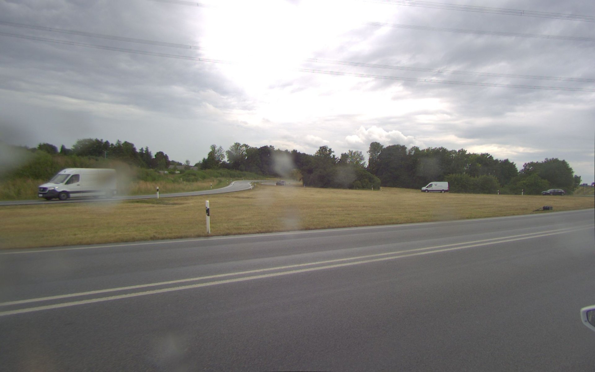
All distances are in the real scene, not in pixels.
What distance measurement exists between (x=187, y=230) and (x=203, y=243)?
2212mm

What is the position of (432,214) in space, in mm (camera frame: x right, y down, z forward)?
(7819, 1491, 17948)

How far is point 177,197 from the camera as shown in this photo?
94.6 feet

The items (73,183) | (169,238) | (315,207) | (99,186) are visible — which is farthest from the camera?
(99,186)

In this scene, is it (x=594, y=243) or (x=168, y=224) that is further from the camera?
(x=168, y=224)

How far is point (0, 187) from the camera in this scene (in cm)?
2616

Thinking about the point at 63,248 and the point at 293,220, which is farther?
the point at 293,220

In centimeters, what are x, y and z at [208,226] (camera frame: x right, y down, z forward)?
(-339, 136, 1137)

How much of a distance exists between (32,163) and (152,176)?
16986 mm

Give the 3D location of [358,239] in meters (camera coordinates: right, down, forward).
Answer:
(1.71, 1.44, 8.87)

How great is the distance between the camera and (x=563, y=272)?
5768 mm

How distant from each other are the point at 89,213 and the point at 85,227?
4449mm

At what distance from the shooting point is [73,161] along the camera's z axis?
124 ft

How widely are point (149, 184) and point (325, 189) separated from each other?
29.4 m

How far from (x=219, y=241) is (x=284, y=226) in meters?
3.43

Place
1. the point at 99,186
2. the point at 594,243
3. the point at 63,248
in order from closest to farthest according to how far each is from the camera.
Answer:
1. the point at 63,248
2. the point at 594,243
3. the point at 99,186

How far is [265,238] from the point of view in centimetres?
885

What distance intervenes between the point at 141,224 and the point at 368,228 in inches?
328

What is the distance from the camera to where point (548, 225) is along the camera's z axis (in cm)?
1304

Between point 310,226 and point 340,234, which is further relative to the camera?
point 310,226

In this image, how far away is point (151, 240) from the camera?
8.40m

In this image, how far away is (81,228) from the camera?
33.3 feet

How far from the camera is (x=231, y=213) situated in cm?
1556
